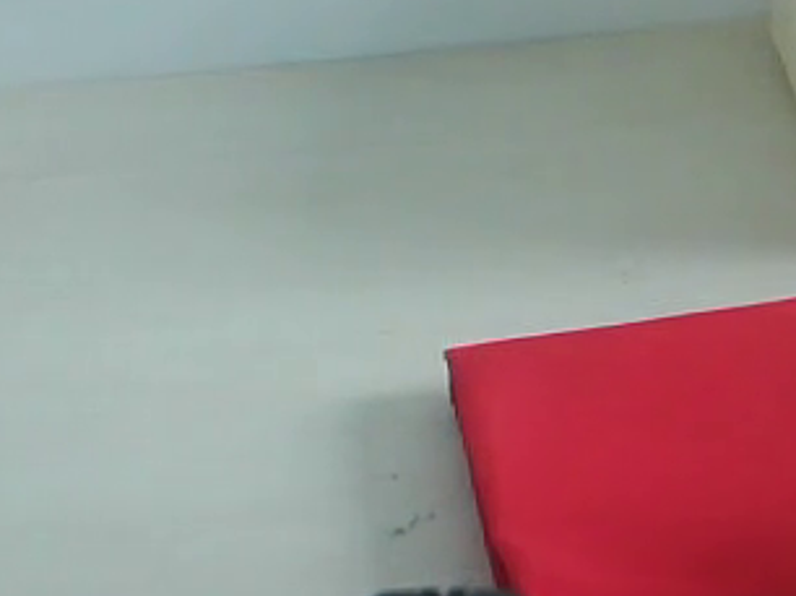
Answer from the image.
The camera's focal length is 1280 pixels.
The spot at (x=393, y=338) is 0.000 m above the table.
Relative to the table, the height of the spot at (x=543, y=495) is 0.019 m.
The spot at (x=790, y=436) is 0.023 m above the table.
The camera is 0.267 m above the table.
